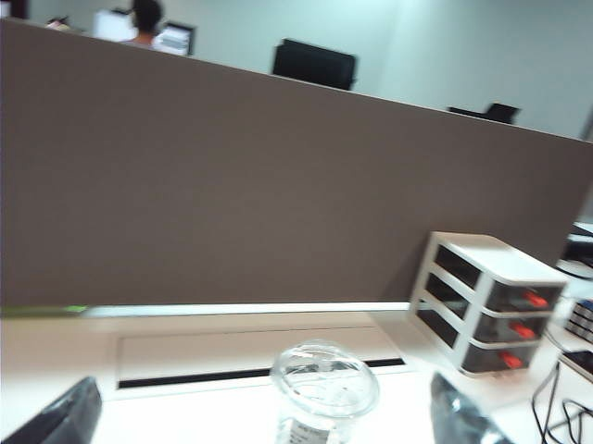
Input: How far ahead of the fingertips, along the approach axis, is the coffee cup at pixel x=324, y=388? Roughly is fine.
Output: 0.18 metres from the fingertips.
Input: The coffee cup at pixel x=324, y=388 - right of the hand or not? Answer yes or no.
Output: yes
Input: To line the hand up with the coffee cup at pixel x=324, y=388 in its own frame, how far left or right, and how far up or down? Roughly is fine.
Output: The gripper should go 0.02 metres to the right and 0.21 metres down.
